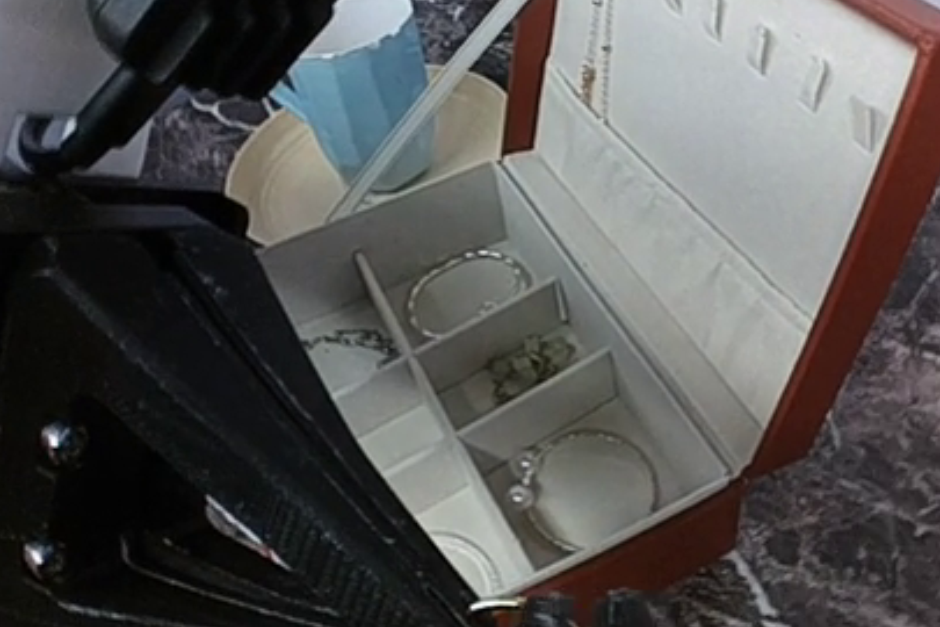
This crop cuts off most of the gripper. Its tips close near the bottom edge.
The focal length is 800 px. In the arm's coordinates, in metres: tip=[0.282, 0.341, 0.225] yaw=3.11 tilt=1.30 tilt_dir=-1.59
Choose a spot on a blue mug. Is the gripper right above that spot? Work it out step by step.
Blue mug: at (356, 80)
Spot straight below the gripper: (581, 623)
Error right in the picture ≈ -0.135 m
Error up in the picture ≈ 0.340 m
Picture right, in the arm's axes = (cos(yaw), sin(yaw)) = (cos(3.11), sin(3.11)) = (-1.000, 0.032)
Picture up, in the arm's axes = (-sin(yaw), cos(yaw)) = (-0.032, -1.000)
Move = error right * picture right + error up * picture up = -0.135 * (-1.000, 0.032) + 0.340 * (-0.032, -1.000) = (0.124, -0.344) m
New position = tip + move = (0.282, 0.341) + (0.124, -0.344) = (0.406, -0.003) m
Distance to move = sqrt(0.124^2 + (-0.344)^2) = 0.366 m
Lined up (within 0.02 m)? 0.366 >= 0.02, so no
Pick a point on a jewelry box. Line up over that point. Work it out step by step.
Jewelry box: at (551, 270)
Spot straight below the gripper: (581, 623)
Error right in the picture ≈ -0.029 m
Error up in the picture ≈ 0.246 m
Picture right, in the arm's axes = (cos(yaw), sin(yaw)) = (cos(3.11), sin(3.11)) = (-1.000, 0.032)
Picture up, in the arm's axes = (-sin(yaw), cos(yaw)) = (-0.032, -1.000)
Move = error right * picture right + error up * picture up = -0.029 * (-1.000, 0.032) + 0.246 * (-0.032, -1.000) = (0.021, -0.247) m
New position = tip + move = (0.282, 0.341) + (0.021, -0.247) = (0.303, 0.094) m
Distance to move = sqrt(0.021^2 + (-0.247)^2) = 0.248 m
Lined up already (within 0.02 m)? 0.248 >= 0.02, so no
